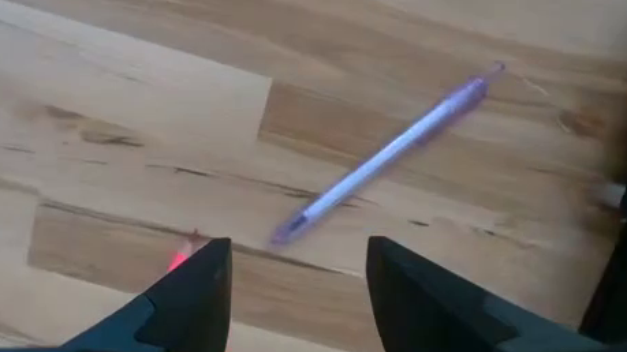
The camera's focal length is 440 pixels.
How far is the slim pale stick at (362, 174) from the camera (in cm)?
22.5
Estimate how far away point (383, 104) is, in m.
0.224
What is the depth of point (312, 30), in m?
0.218
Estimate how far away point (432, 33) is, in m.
0.218
